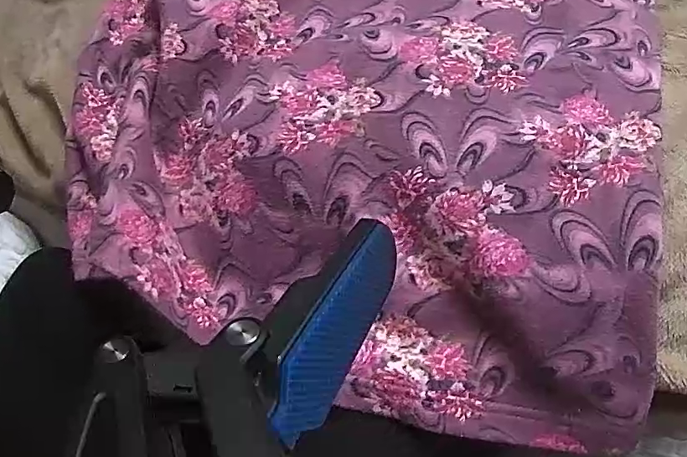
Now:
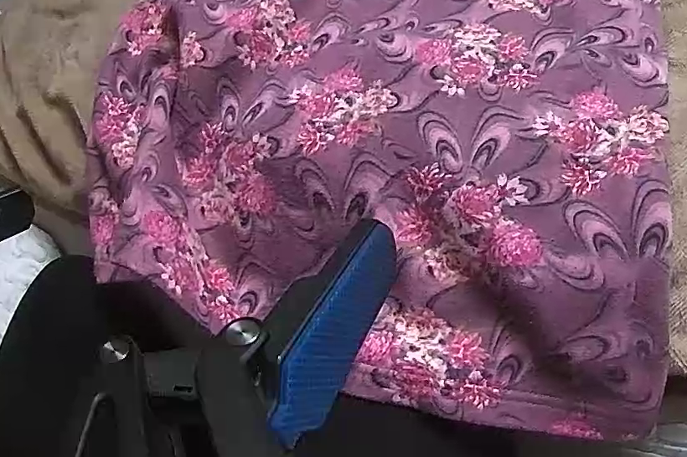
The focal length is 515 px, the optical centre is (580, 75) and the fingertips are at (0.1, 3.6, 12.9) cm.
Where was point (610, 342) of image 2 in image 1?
[596, 357]
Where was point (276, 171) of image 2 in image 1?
[256, 170]
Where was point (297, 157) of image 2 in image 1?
[277, 157]
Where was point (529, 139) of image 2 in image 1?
[517, 144]
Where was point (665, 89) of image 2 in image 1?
[658, 94]
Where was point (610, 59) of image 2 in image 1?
[601, 63]
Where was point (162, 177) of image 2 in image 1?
[140, 175]
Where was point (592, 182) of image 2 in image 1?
[581, 190]
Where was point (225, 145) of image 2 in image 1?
[205, 141]
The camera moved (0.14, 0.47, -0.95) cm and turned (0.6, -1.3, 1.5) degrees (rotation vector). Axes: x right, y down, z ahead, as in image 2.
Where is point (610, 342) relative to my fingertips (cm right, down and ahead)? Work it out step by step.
Match in image 1: (596, 357)
Lens distortion: too large to triangulate
Depth by eye ≈ 20.8 cm
Right of the camera ≈ 1.3 cm
Down from the camera ≈ 11.9 cm
From the fingertips = (right, down, depth) - fingertips = (1.3, 11.9, 20.8) - (0.1, 3.6, 12.9) = (1.2, 8.3, 7.9) cm
Would the fingertips close on that exact spot? no
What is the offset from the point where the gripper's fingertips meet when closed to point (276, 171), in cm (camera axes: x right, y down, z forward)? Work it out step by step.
Match in image 1: (256, 170)
Lens distortion: too large to triangulate
Depth by eye ≈ 23.4 cm
Right of the camera ≈ -16.0 cm
Down from the camera ≈ 5.0 cm
From the fingertips = (right, down, depth) - fingertips = (-16.0, 5.0, 23.4) - (0.1, 3.6, 12.9) = (-16.1, 1.4, 10.5) cm
Would the fingertips close on that exact spot? no
